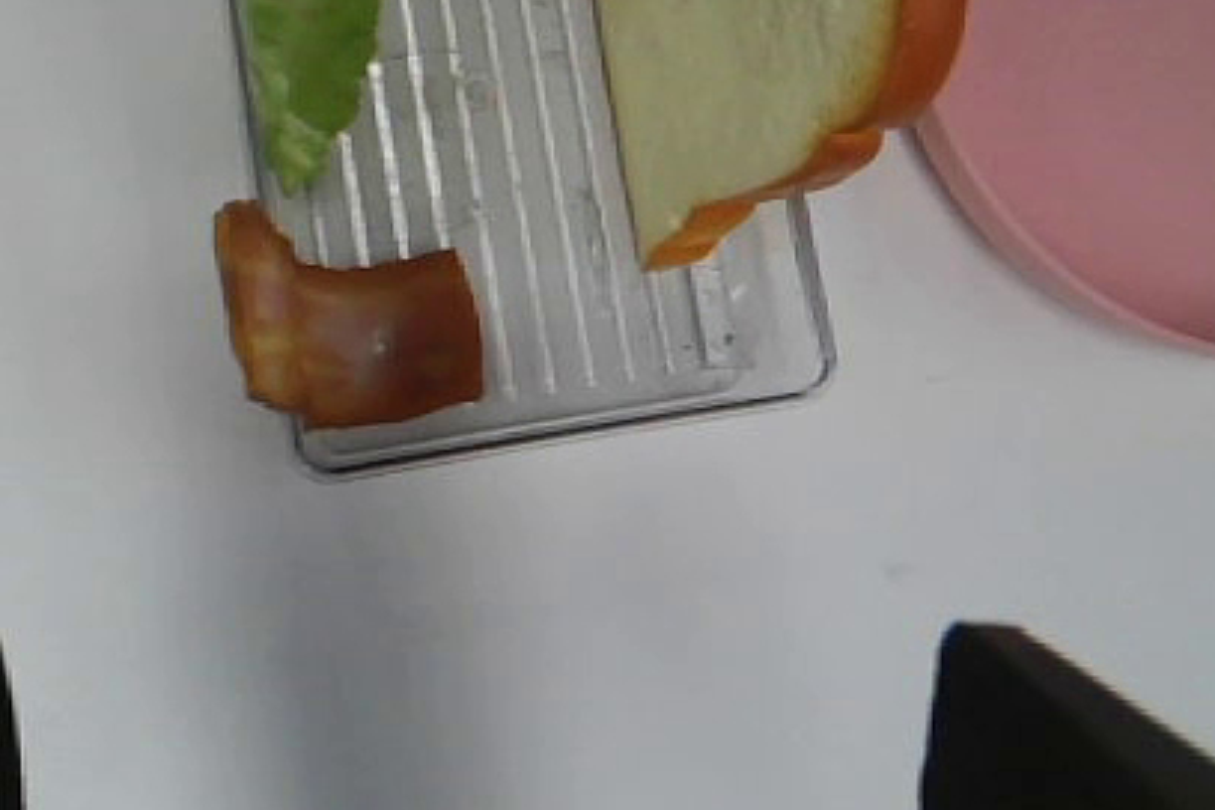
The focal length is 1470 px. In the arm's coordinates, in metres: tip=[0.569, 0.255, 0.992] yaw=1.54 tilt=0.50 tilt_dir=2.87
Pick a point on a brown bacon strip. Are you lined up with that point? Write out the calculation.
Brown bacon strip: pixel (337, 346)
Going straight down, the gripper lands at: (312, 592)
Offset right in the picture: about 0.005 m
Offset up in the picture: about 0.063 m
Picture right, in the arm's axes = (cos(yaw), sin(yaw)) = (cos(1.54), sin(1.54)) = (0.031, 1.000)
Picture up, in the arm's axes = (-sin(yaw), cos(yaw)) = (-1.000, 0.031)
Move = offset right * picture right + offset up * picture up = 0.005 * (0.031, 1.000) + 0.063 * (-1.000, 0.031) = (-0.063, 0.007) m
Goal = tip + move = (0.569, 0.255) + (-0.063, 0.007) = (0.506, 0.262) m
Distance to move = sqrt((-0.063)^2 + 0.007^2) = 0.063 m
Lined up (within 0.02 m)? 0.063 >= 0.02, so no
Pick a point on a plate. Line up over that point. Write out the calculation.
Plate: pixel (1177, 117)
Going straight down, the gripper lands at: (312, 592)
Offset right in the picture: about 0.247 m
Offset up in the picture: about 0.139 m
Picture right, in the arm's axes = (cos(yaw), sin(yaw)) = (cos(1.54), sin(1.54)) = (0.031, 1.000)
Picture up, in the arm's axes = (-sin(yaw), cos(yaw)) = (-1.000, 0.031)
Move = offset right * picture right + offset up * picture up = 0.247 * (0.031, 1.000) + 0.139 * (-1.000, 0.031) = (-0.131, 0.251) m
Goal = tip + move = (0.569, 0.255) + (-0.131, 0.251) = (0.438, 0.506) m
Distance to move = sqrt((-0.131)^2 + 0.251^2) = 0.283 m
Lined up to begin with (within 0.02 m)? 0.283 >= 0.02, so no
